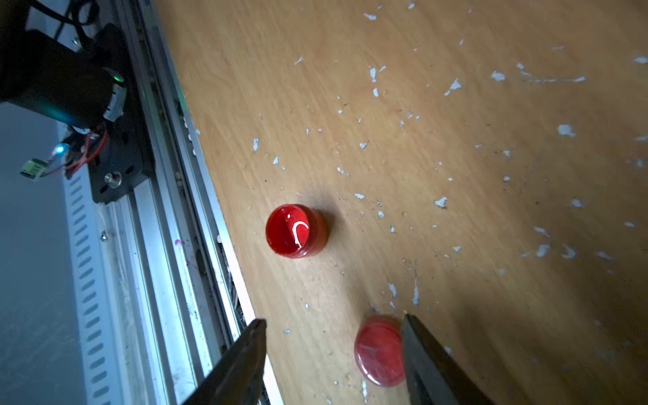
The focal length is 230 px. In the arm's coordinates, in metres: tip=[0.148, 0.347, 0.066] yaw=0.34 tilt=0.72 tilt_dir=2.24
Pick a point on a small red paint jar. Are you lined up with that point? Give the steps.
Small red paint jar: at (295, 225)
Where the gripper would land if lowered vertically: (353, 300)
Error right in the image ≈ -0.034 m
Error up in the image ≈ 0.046 m
Image right, in the arm's axes = (cos(yaw), sin(yaw)) = (cos(0.34), sin(0.34)) = (0.943, 0.333)
Image up, in the arm's axes = (-sin(yaw), cos(yaw)) = (-0.333, 0.943)
Move = error right * image right + error up * image up = -0.034 * (0.943, 0.333) + 0.046 * (-0.333, 0.943) = (-0.047, 0.032) m
New position = tip + move = (0.148, 0.347) + (-0.047, 0.032) = (0.101, 0.379) m
Distance to move = sqrt((-0.047)^2 + 0.032^2) = 0.057 m
Lined up (within 0.02 m)? 0.057 >= 0.02, so no
